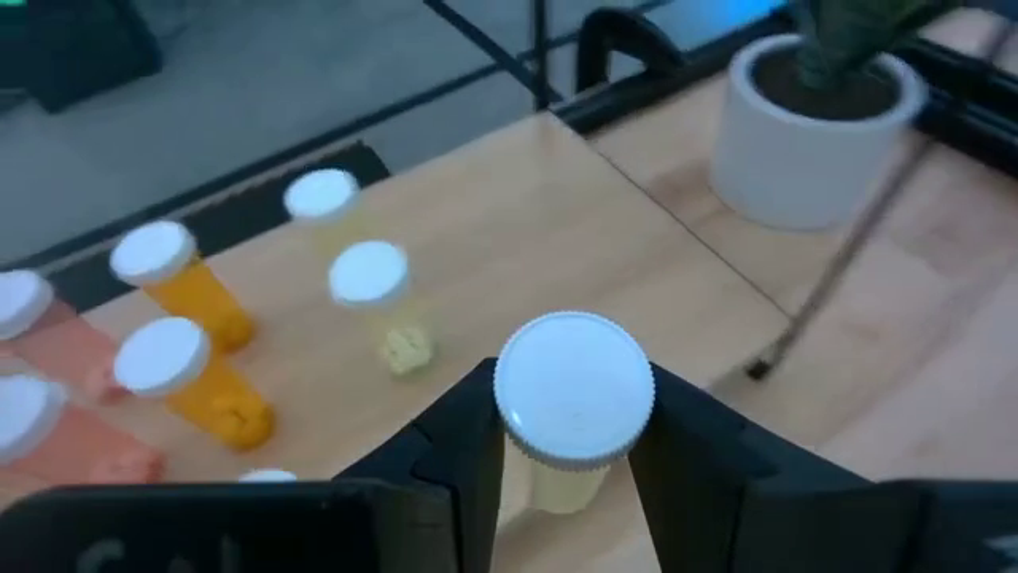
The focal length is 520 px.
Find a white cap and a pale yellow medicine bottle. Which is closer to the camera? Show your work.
White cap: pixel (575, 376), depth ≈ 8.5 cm
Pale yellow medicine bottle: pixel (369, 271), depth ≈ 17.5 cm
Compare the depths: 8.5 < 17.5
Closer to the camera: white cap
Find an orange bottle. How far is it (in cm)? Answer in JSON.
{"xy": [61, 446], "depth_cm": 16.2}
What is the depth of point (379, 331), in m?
0.19
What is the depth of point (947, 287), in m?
0.28
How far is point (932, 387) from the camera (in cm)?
25.0
